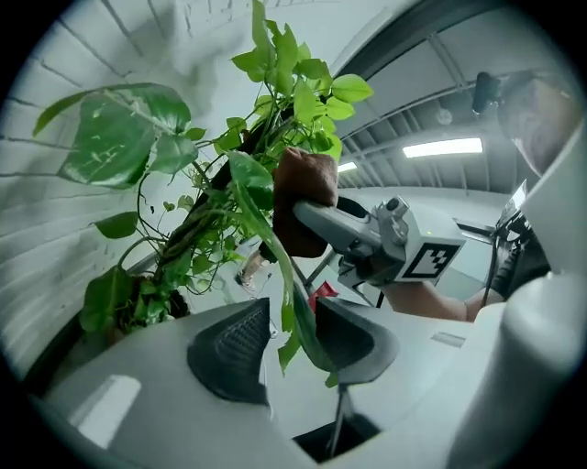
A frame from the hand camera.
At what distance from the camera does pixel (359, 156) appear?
283.0 cm
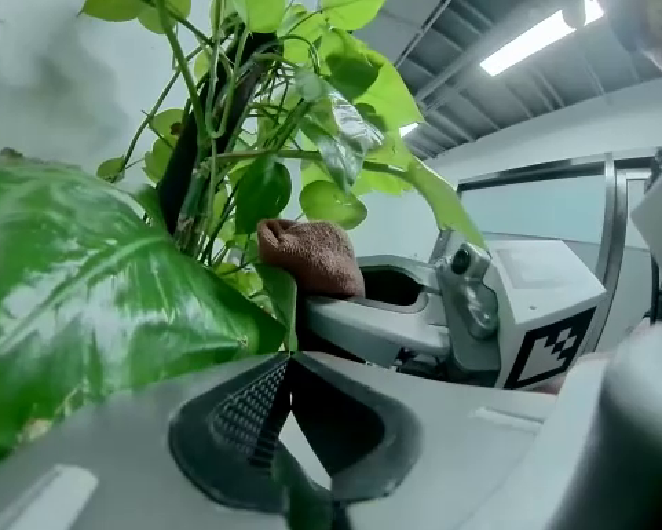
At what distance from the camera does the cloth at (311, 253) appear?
11.3 cm
